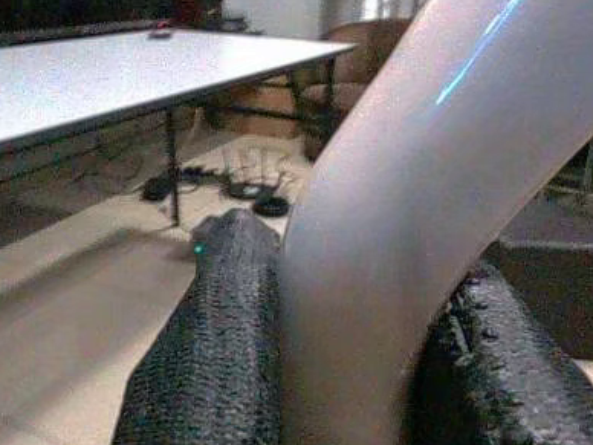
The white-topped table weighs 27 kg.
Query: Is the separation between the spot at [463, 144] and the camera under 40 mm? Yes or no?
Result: no
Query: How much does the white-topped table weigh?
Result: 27 kg
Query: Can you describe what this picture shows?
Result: Two dark, textured gripper fingers are on either side of a smooth, pale, curved object that rises toward the upper right. Behind them is a table with a white top and dark legs, with a brown chair further back. Black cables and dark items lie on the pale floor under the table.
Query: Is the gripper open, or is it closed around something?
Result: Closed around something
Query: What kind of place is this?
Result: It is an indoor room with a pale floor.
